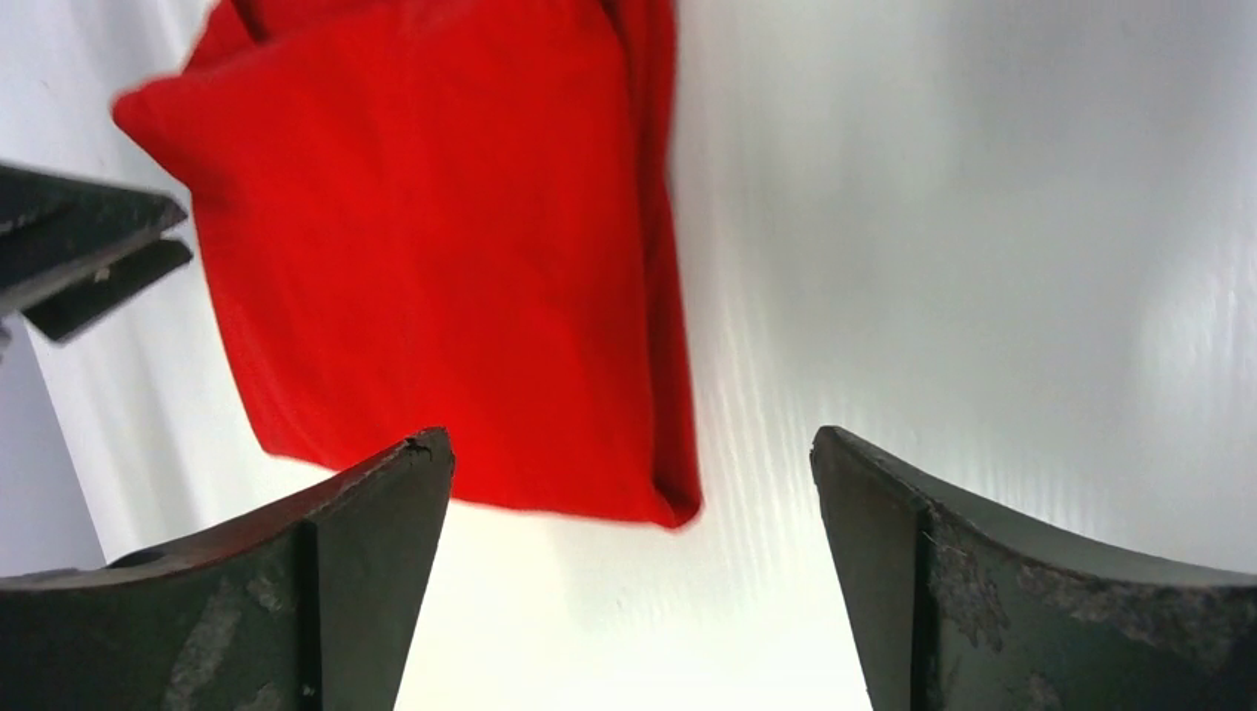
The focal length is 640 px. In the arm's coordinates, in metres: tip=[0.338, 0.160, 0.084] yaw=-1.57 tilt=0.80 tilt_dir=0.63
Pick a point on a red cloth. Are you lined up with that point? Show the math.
Red cloth: pixel (412, 144)
Spot straight below the gripper: (756, 364)
Error right in the image ≈ -0.126 m
Error up in the image ≈ 0.075 m
Image right, in the arm's axes = (cos(yaw), sin(yaw)) = (cos(-1.57), sin(-1.57)) = (0.001, -1.000)
Image up, in the arm's axes = (-sin(yaw), cos(yaw)) = (1.000, 0.001)
Move = error right × image right + error up × image up = -0.126 × (0.001, -1.000) + 0.075 × (1.000, 0.001) = (0.075, 0.126) m
Goal = tip + move = (0.338, 0.160) + (0.075, 0.126) = (0.413, 0.286) m
Distance to move = √(0.075² + 0.126²) = 0.147 m
Lined up (within 0.02 m)? 0.147 ≥ 0.02, so no
